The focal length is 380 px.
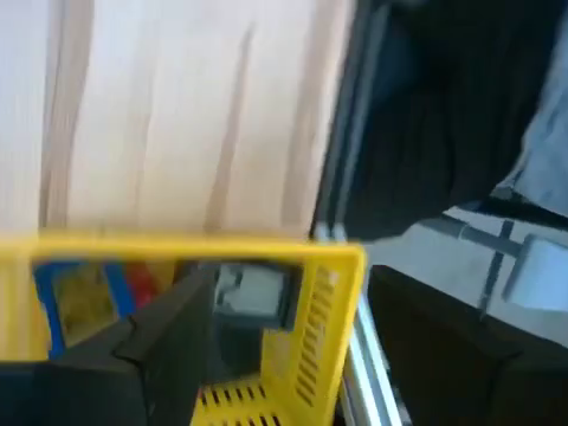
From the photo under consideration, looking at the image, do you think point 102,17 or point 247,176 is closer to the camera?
point 102,17

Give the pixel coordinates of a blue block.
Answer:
(75,295)

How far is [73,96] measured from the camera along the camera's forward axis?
16.5 centimetres

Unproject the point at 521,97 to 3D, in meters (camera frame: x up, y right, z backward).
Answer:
(0.172, 0.353, -0.589)

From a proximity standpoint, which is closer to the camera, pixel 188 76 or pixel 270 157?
pixel 188 76

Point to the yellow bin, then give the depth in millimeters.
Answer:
(165, 251), 150 millimeters

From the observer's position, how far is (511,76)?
577 millimetres

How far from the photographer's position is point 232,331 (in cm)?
20.6

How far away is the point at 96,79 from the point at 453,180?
55.8 centimetres

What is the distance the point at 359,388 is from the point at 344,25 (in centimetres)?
19.7

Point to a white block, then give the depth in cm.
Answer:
(253, 290), 19.3 cm

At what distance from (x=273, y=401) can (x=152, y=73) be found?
0.186 meters

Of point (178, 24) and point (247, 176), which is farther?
point (247, 176)

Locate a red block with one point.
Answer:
(147,282)

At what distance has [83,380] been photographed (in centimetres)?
4.0

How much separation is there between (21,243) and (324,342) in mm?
138

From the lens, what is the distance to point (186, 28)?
180 mm

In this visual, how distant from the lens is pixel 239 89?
7.86 inches

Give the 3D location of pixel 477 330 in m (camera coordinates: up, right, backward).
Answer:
(-0.021, 0.034, -0.069)

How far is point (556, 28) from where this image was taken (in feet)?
1.877

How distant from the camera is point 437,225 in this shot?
26.71 inches
